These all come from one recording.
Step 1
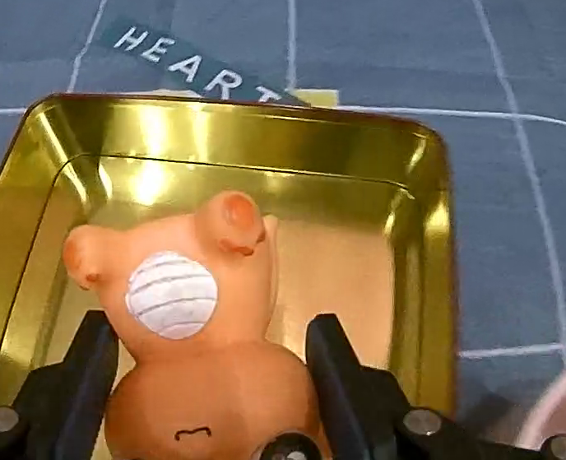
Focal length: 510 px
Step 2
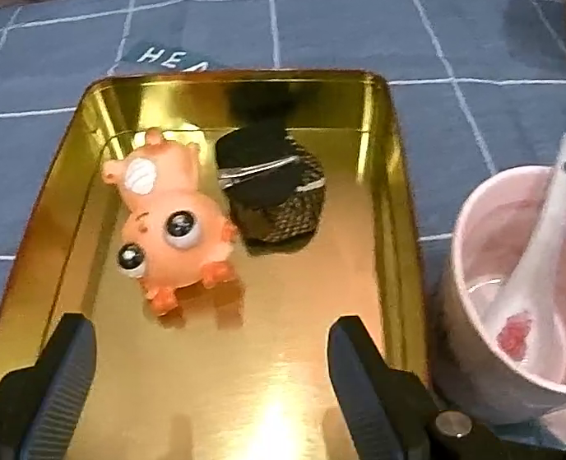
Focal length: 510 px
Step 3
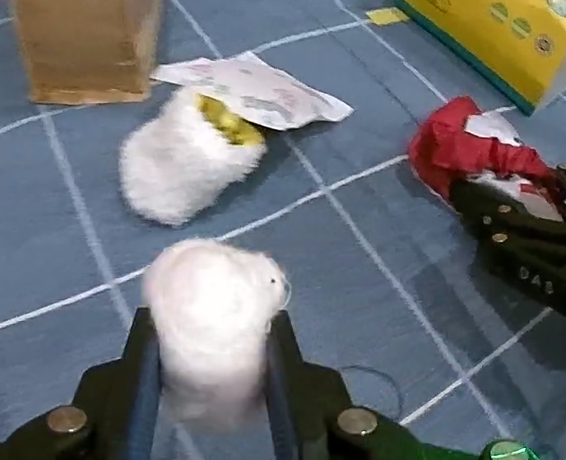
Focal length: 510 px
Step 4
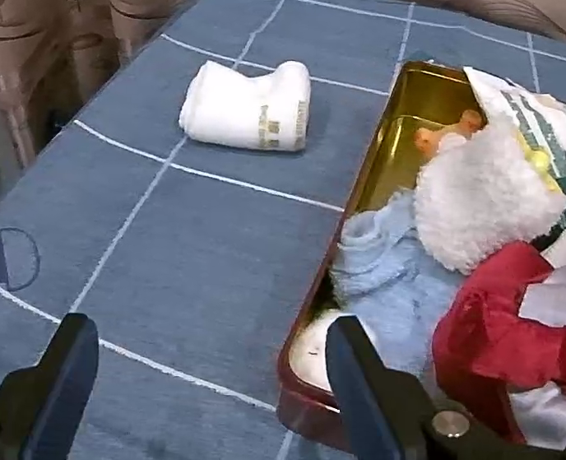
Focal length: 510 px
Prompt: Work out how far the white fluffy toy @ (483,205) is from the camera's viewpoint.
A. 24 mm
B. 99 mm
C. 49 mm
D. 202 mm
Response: D.

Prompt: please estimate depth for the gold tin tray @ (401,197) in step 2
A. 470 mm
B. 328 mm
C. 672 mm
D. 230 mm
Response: D.

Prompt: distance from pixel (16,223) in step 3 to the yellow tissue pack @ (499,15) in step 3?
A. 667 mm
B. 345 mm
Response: B.

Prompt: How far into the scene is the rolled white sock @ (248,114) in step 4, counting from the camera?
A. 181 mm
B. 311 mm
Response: B.

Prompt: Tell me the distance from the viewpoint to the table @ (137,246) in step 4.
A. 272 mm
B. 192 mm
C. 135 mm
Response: A.

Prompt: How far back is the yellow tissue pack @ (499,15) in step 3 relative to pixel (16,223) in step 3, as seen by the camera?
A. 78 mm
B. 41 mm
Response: A.

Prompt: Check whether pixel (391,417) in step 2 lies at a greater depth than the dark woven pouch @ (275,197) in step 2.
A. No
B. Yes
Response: A.

